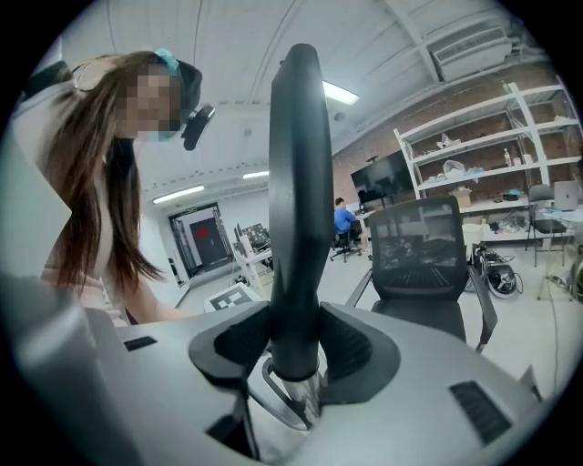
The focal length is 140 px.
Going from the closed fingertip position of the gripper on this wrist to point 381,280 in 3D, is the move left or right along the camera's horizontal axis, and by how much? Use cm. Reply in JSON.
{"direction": "right", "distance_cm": 49.8}

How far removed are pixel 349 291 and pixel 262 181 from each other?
4800 millimetres

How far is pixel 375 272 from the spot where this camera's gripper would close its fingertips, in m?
0.786

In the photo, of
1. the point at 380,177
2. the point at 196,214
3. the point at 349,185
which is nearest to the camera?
the point at 380,177

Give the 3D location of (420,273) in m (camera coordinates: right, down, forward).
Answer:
(0.648, 0.191, 0.561)

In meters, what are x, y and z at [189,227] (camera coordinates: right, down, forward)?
(-4.230, -0.351, 4.756)

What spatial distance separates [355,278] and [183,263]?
18.625ft

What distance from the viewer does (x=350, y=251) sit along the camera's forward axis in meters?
3.182

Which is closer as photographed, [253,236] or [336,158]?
[253,236]

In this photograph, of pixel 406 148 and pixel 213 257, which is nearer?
pixel 406 148

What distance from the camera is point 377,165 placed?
233.5 centimetres

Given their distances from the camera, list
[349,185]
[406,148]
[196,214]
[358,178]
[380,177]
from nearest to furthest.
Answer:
1. [406,148]
2. [380,177]
3. [358,178]
4. [349,185]
5. [196,214]

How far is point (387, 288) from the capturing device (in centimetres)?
68.7

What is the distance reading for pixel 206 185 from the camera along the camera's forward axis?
12.592 feet

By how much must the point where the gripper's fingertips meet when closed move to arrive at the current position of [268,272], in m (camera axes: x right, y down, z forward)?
(-0.582, 0.727, 2.808)

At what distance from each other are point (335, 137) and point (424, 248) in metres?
3.942

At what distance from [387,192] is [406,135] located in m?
1.146

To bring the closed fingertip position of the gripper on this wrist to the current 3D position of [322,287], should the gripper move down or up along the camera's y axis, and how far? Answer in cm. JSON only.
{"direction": "down", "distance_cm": 75.2}

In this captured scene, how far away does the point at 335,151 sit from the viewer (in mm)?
3514

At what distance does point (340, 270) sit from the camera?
2450mm

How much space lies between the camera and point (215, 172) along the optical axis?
10.748 ft

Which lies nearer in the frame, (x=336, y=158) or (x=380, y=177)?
(x=380, y=177)

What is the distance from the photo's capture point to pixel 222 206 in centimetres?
495.8

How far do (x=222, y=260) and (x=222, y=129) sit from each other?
15.382ft

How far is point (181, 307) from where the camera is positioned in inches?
107.84

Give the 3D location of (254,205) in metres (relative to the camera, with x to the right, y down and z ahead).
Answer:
(-1.660, -1.281, 5.417)

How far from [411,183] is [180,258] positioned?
6991 millimetres
